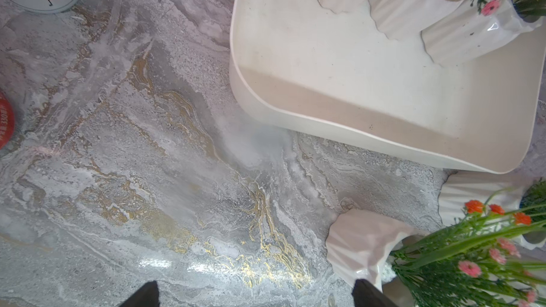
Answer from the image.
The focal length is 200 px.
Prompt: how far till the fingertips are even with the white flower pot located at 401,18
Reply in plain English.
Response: To be level with the white flower pot located at 401,18, the gripper must still advance 23.2 cm.

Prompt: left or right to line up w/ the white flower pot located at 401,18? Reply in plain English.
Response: To reach the white flower pot located at 401,18, the hand has to go right.

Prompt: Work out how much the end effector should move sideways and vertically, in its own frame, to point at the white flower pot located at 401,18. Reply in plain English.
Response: Aligning the claw with the white flower pot located at 401,18 in the gripper's frame takes 17.3 cm right and 13.8 cm up.

